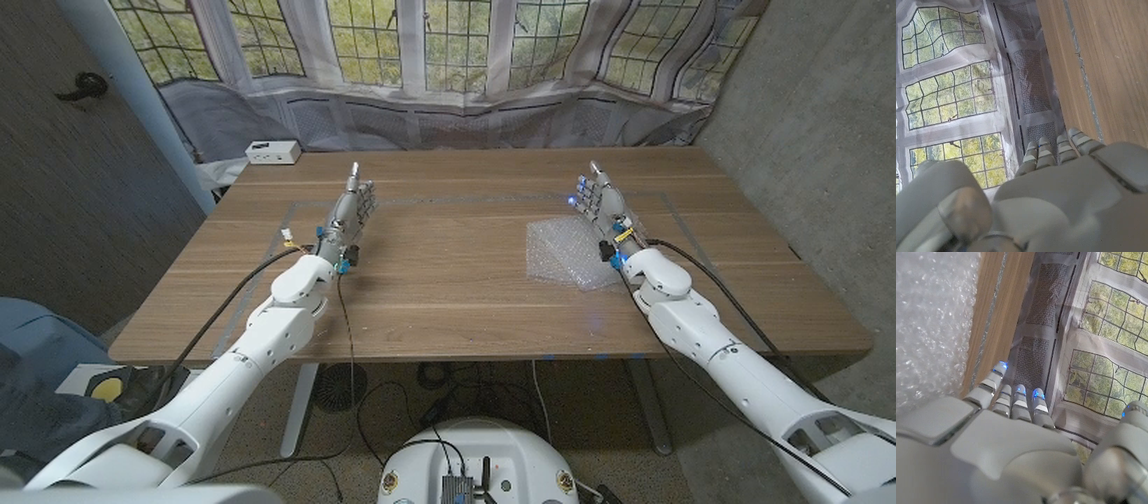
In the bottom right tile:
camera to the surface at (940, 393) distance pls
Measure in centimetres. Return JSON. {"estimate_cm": 15}
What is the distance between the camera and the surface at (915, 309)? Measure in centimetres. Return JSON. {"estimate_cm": 11}
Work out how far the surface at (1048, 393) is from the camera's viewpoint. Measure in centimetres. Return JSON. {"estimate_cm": 52}
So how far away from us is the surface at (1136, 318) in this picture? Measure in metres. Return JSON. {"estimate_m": 0.49}
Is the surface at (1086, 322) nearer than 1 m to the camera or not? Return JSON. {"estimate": true}
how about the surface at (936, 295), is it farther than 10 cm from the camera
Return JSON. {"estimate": true}
